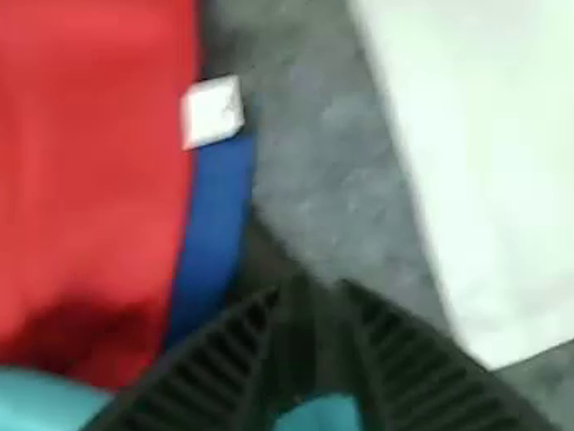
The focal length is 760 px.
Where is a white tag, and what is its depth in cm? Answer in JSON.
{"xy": [212, 109], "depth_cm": 21.2}
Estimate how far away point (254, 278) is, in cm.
22.8
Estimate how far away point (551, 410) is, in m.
0.22
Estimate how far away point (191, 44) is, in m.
0.21
